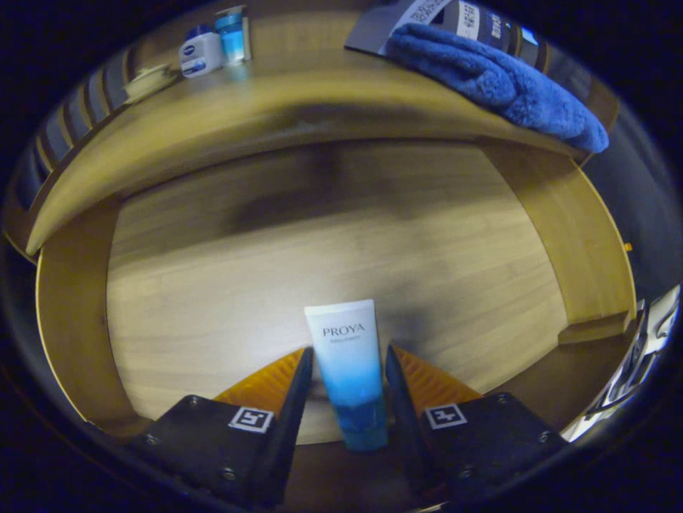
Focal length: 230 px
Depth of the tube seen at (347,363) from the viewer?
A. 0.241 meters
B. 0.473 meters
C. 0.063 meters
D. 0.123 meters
D
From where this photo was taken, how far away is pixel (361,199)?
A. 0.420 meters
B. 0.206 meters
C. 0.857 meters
B
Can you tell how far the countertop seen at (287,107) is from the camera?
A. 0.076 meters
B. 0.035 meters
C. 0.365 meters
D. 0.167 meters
A
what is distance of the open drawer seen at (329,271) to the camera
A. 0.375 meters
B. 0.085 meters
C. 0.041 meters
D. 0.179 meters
D
